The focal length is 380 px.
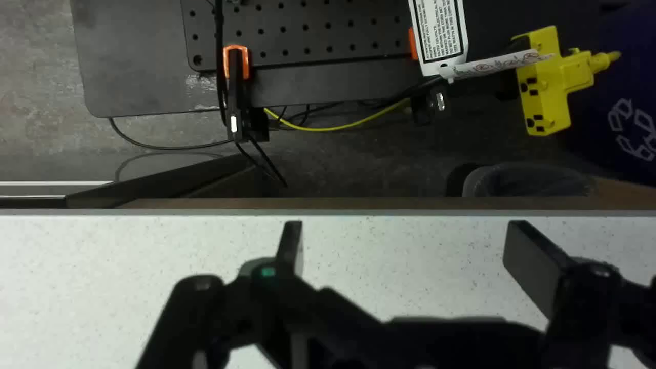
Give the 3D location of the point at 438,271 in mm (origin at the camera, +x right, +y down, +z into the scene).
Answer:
(98, 77, 337)

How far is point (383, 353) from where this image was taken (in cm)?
7.5

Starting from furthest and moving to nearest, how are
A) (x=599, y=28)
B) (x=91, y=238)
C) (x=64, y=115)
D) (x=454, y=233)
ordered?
(x=64, y=115) → (x=599, y=28) → (x=91, y=238) → (x=454, y=233)

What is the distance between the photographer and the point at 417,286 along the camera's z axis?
340 mm

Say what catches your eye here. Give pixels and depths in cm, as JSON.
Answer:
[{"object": "yellow power adapter", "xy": [551, 79], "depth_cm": 39.9}]

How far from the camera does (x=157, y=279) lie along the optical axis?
356 mm

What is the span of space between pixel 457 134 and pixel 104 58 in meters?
0.920

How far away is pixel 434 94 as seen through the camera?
0.422m

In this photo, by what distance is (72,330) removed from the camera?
14.48 inches

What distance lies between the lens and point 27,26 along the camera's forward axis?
1150 mm

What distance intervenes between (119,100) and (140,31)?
8.8cm

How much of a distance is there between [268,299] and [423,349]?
45 millimetres

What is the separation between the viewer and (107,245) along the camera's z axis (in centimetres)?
35.4

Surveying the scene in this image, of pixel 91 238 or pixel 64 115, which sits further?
pixel 64 115

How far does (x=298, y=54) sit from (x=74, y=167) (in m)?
1.114

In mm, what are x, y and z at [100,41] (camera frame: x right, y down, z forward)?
(-277, -173, 454)

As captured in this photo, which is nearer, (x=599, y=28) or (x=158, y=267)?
(x=158, y=267)

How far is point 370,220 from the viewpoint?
0.336 metres
